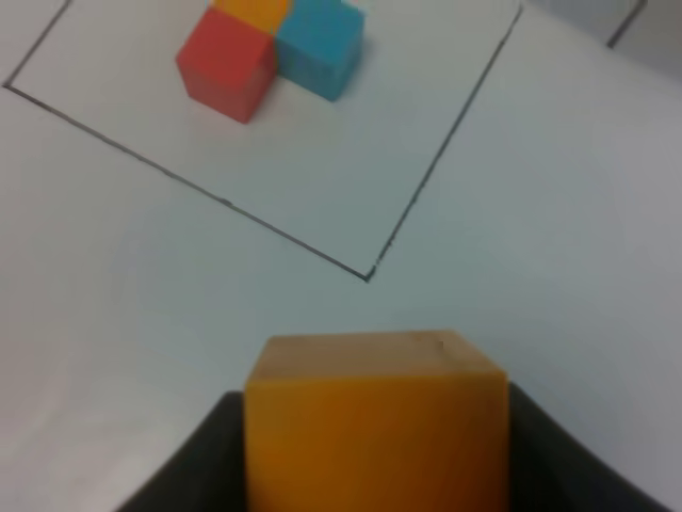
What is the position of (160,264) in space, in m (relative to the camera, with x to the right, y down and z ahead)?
(-0.103, 0.002, 0.370)

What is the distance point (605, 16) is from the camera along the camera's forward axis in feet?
1.367

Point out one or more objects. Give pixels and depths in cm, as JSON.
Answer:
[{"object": "orange cube", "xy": [373, 416], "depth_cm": 10.1}]

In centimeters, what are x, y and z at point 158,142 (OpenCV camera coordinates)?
(-11.0, -7.1, 39.1)

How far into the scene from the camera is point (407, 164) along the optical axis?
15.52 inches

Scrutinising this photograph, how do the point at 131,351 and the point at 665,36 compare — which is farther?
the point at 665,36

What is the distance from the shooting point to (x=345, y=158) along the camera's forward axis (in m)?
0.394

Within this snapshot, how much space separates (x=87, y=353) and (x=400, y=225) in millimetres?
190

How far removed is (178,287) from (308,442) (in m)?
0.279

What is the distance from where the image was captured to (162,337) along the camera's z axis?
1.174ft

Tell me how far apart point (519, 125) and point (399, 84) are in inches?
3.16

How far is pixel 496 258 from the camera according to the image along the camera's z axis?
0.382 m

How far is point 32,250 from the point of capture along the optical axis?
0.370 meters

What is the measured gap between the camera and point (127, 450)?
0.113 m

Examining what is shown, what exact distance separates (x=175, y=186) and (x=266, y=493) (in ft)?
1.004

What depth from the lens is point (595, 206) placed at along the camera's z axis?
0.396 m

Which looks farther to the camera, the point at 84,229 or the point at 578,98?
the point at 578,98
